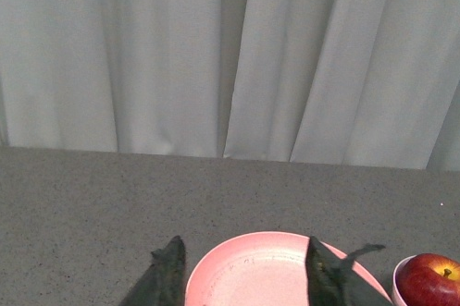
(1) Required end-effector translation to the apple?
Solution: 229 millimetres to the right, 216 millimetres down, 188 millimetres forward
